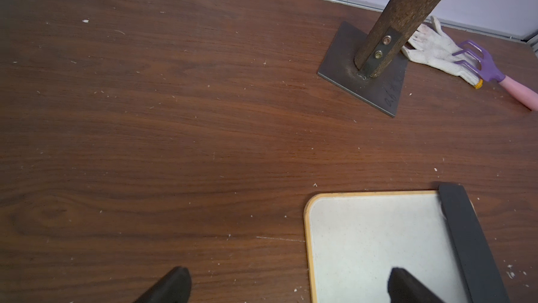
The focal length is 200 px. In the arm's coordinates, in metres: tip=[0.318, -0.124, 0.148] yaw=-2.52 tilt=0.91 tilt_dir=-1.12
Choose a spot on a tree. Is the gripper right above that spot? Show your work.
Tree: pixel (403, 14)
Where the gripper would land: (261, 258)
Offset right in the picture ≈ 0.147 m
Offset up in the picture ≈ 0.249 m
Picture right, in the arm's axes = (cos(yaw), sin(yaw)) = (cos(-2.52), sin(-2.52)) = (-0.813, -0.582)
Picture up, in the arm's axes = (-sin(yaw), cos(yaw)) = (0.582, -0.813)
Move = offset right · picture right + offset up · picture up = 0.147 · (-0.813, -0.582) + 0.249 · (0.582, -0.813) = (0.025, -0.288) m
Target = tip + move = (0.318, -0.124) + (0.025, -0.288) = (0.343, -0.412) m
Distance to move = √(0.025² + (-0.288)²) = 0.289 m
Lined up (within 0.02 m)? 0.289 ≥ 0.02, so no
